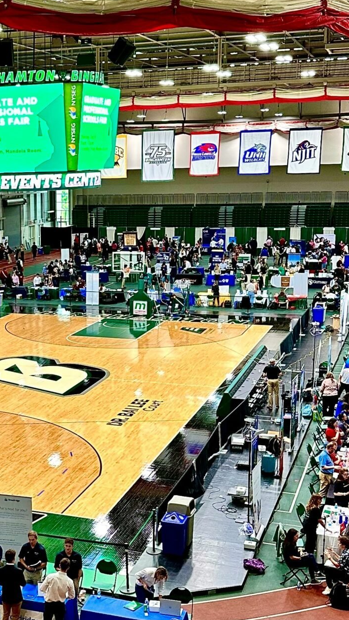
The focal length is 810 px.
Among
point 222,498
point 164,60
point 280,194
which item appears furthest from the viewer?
point 280,194

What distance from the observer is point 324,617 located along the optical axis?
11.1 metres

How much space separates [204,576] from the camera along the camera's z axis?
479 inches

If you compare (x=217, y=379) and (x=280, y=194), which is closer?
(x=217, y=379)

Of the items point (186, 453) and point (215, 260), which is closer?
point (186, 453)

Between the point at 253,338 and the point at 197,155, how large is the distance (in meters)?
14.4

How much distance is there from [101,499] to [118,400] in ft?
23.3

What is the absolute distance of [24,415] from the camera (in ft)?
67.9

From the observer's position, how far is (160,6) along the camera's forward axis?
34.8ft

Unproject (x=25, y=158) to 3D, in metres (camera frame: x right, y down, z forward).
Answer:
(-2.68, -2.70, 14.50)

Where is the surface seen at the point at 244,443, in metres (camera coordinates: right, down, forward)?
(1.49, 2.88, 17.37)

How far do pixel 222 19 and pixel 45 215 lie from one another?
4892cm

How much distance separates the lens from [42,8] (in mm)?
10500

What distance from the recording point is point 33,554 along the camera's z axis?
430 inches

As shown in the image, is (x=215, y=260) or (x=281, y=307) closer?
(x=281, y=307)

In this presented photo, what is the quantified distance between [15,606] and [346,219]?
144ft

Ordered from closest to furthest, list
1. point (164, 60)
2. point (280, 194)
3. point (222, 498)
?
1. point (222, 498)
2. point (164, 60)
3. point (280, 194)

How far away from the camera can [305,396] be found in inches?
845

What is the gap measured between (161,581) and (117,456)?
7417mm

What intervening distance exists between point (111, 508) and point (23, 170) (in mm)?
6376

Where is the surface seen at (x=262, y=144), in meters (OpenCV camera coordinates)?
(4.03, -7.66, 38.84)

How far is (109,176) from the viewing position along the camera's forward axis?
143 feet

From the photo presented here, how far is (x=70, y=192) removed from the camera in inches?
2258
